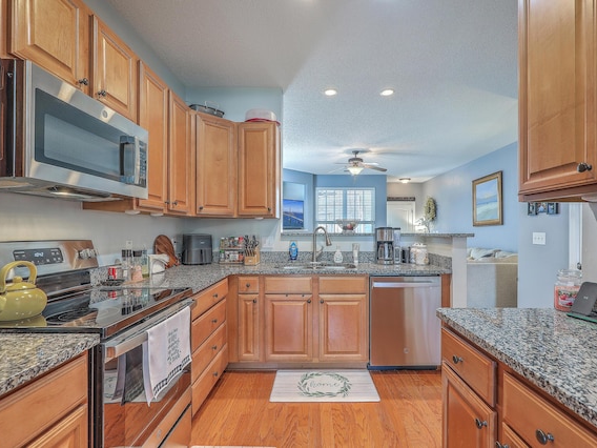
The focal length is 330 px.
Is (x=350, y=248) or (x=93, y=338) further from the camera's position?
(x=350, y=248)

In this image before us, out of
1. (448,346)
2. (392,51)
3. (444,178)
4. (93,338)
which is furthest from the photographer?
(444,178)

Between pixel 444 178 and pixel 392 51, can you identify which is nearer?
pixel 392 51

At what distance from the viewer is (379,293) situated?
2.66 m

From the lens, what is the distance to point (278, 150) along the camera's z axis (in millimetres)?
3097

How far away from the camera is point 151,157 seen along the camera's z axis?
7.08 ft

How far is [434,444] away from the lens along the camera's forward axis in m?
1.81

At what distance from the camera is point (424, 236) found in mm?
3135

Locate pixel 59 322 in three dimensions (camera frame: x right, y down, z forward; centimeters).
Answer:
(-82, 34, 116)

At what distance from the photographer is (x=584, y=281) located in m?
1.36

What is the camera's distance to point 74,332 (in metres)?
1.08

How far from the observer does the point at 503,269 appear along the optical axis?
12.9ft

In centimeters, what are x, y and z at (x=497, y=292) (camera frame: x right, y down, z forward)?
(240, 83, 388)

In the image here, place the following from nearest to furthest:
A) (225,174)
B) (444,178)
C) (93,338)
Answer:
(93,338) → (225,174) → (444,178)

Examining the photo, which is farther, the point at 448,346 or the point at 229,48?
the point at 229,48

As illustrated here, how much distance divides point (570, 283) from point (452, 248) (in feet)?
4.24

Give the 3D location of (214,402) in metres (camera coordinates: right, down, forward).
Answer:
(-0.57, 1.23, 2.30)

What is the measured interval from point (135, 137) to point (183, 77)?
1572mm

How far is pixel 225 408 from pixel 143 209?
1409 mm

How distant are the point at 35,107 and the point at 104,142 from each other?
1.31 feet

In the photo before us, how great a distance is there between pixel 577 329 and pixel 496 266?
318 centimetres

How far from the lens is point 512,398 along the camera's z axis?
0.88 metres

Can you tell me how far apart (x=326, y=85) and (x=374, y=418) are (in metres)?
2.76
